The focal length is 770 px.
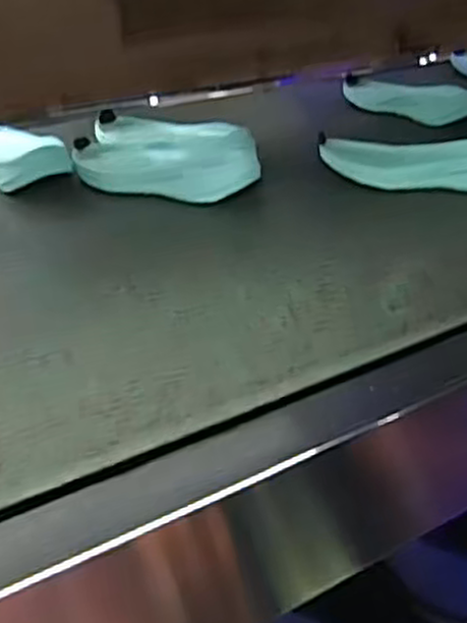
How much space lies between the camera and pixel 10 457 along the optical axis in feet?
1.39

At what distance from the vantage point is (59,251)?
2.144 feet

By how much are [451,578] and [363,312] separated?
41.8 cm

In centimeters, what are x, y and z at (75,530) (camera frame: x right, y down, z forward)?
(-6.9, 9.5, 36.5)

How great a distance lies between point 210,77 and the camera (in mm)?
174

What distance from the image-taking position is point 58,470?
413 mm

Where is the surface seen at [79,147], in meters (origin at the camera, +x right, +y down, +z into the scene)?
(-0.171, -0.185, 0.862)

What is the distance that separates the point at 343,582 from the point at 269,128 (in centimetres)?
60.1

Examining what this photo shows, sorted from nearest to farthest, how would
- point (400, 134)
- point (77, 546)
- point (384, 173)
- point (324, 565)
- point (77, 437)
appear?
point (77, 546) → point (77, 437) → point (384, 173) → point (324, 565) → point (400, 134)

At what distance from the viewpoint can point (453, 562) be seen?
823 mm

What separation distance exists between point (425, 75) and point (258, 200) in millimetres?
693

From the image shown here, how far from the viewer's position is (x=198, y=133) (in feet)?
2.79

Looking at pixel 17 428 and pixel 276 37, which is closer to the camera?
pixel 276 37

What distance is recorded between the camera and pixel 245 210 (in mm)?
734

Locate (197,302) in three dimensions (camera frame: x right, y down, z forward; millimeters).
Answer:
(-25, -7, 557)

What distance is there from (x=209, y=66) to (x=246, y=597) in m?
0.65

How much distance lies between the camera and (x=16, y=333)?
53.7cm

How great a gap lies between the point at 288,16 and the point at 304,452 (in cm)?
27.0

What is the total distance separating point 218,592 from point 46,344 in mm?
282

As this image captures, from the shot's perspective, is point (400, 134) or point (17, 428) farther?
point (400, 134)

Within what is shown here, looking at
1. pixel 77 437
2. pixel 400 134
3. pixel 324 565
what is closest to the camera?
pixel 77 437

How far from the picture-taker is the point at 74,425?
17.48 inches

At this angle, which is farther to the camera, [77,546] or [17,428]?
[17,428]
